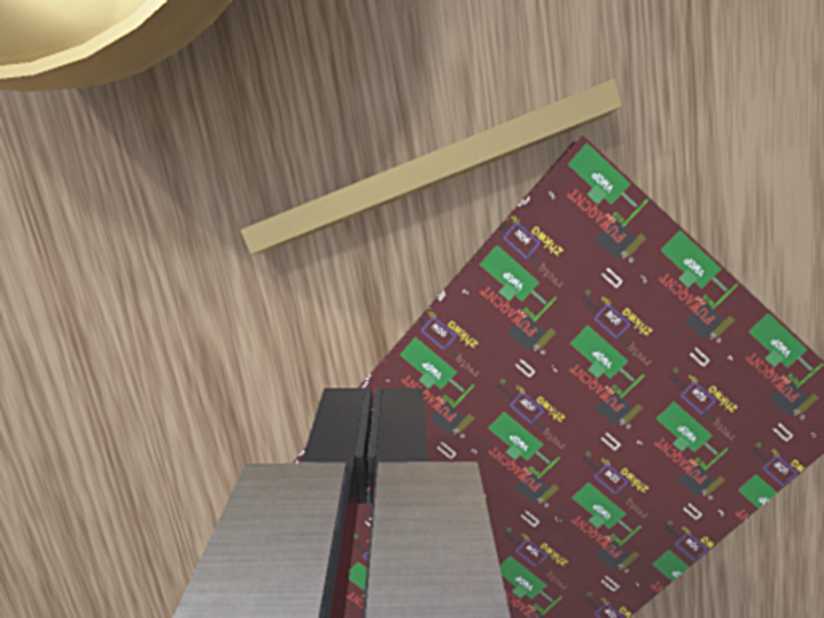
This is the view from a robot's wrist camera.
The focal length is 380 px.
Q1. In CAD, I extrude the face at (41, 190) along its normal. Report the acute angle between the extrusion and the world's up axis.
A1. 0 deg

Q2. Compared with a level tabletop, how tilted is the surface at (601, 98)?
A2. 0 deg

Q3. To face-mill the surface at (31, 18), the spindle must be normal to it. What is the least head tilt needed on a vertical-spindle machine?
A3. 33 deg

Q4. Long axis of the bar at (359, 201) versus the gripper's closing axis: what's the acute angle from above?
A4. 21 deg

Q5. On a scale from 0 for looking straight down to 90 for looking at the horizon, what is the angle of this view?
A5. 10 deg

